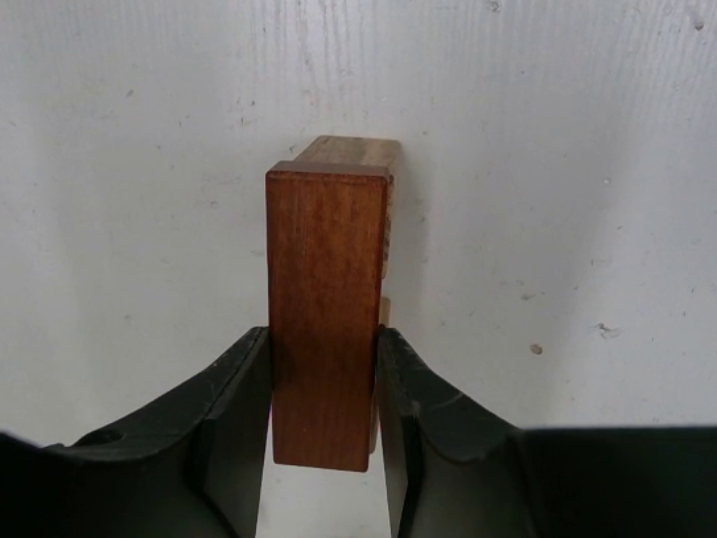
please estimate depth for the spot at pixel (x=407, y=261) 0.204m
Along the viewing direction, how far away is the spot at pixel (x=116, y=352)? 0.235m
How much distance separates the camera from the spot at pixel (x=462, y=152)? 0.186m
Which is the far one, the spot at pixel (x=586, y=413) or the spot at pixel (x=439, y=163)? the spot at pixel (x=586, y=413)
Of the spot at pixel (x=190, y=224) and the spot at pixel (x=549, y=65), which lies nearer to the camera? the spot at pixel (x=549, y=65)
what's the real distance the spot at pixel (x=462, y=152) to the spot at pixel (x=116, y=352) 0.176m
